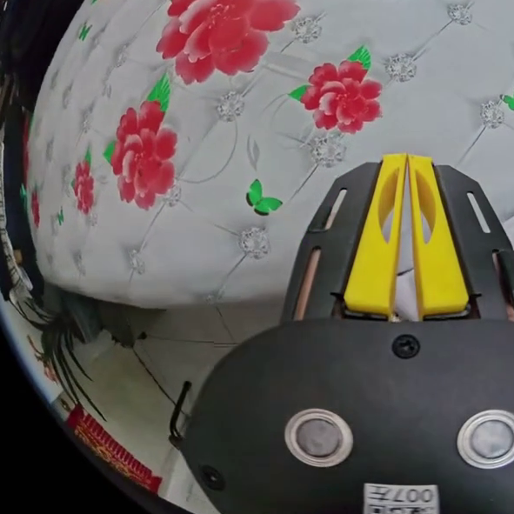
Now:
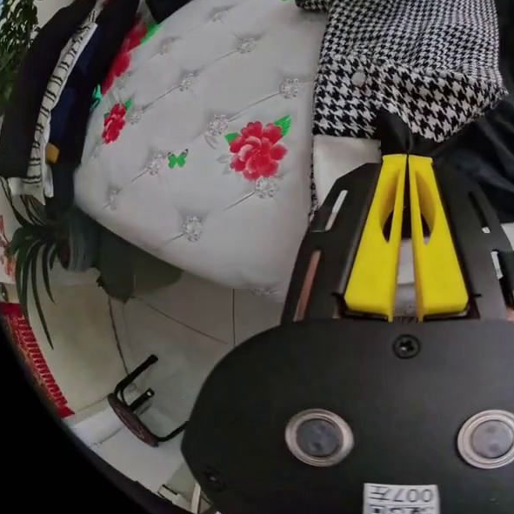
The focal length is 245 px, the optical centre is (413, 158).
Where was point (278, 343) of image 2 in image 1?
on the gripper
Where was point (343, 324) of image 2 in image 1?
on the gripper
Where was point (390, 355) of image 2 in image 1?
on the gripper
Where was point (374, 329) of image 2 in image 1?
on the gripper
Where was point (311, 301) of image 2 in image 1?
on the gripper
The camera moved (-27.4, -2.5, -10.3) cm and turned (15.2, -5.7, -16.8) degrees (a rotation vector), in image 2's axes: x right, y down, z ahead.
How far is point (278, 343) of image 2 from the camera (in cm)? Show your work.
Match in image 1: it moves with the camera, so can't triangulate
Depth ≈ 4.4 cm
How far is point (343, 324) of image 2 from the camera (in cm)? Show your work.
Match in image 1: it moves with the camera, so can't triangulate
Depth ≈ 5.0 cm
